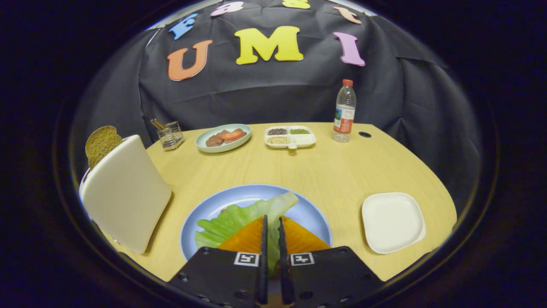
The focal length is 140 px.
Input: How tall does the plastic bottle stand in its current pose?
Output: 0.231 meters
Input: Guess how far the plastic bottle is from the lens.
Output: 0.356 meters
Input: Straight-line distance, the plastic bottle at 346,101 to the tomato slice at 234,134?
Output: 0.396 meters
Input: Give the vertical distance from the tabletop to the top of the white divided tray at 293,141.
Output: 0.018 meters
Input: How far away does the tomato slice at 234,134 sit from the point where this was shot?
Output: 0.463 meters
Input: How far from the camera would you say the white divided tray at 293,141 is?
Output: 0.418 meters
